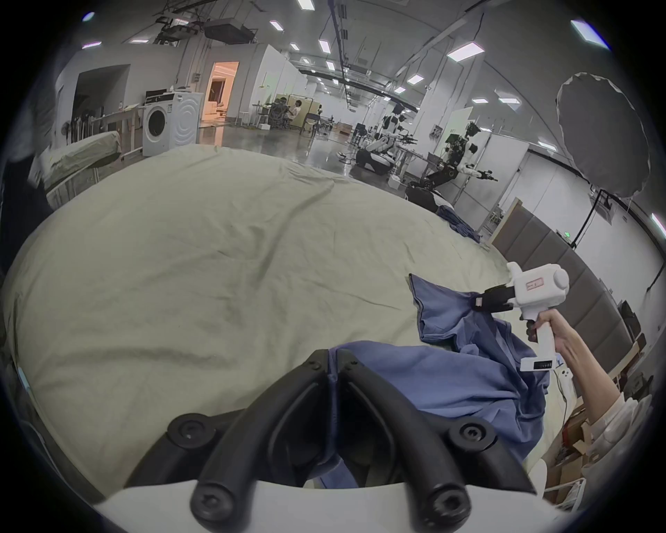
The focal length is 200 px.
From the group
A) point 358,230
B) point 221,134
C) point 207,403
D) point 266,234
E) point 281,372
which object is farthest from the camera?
point 221,134

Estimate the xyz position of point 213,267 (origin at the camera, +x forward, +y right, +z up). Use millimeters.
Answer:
(258, -177, 0)

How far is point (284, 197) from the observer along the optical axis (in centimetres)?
50.0

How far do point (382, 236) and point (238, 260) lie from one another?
0.363m

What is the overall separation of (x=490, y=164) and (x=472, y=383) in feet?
11.581

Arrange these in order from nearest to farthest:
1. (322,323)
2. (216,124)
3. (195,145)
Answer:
(322,323) → (195,145) → (216,124)

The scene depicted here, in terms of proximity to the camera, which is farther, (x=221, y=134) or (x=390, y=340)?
(x=221, y=134)

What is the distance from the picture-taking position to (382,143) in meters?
3.421

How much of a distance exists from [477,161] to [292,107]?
5599 mm

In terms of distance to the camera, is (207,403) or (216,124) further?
(216,124)

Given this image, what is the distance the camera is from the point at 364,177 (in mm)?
3168

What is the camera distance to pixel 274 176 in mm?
607

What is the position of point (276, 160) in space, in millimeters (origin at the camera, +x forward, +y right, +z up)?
(778, -252, 480)

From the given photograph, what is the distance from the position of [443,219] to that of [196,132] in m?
3.107

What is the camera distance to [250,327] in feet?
0.705

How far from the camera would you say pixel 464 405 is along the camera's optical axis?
166 mm

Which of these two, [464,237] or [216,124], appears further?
[216,124]

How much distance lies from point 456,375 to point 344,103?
754.4 centimetres

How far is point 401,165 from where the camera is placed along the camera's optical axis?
3558 millimetres

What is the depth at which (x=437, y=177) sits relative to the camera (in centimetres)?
223.9

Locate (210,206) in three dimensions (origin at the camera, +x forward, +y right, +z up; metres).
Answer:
(0.369, -0.273, 0.136)

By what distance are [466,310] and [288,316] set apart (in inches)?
13.77

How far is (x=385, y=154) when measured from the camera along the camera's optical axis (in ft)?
12.634
